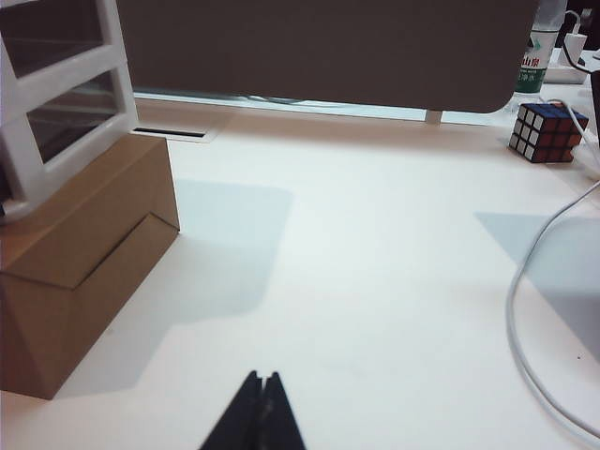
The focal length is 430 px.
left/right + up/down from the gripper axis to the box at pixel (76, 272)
12.6 cm to the left, then 7.1 cm down
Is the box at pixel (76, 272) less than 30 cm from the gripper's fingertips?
yep
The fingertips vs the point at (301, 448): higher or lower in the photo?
higher
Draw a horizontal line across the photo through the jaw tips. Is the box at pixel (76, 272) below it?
nope
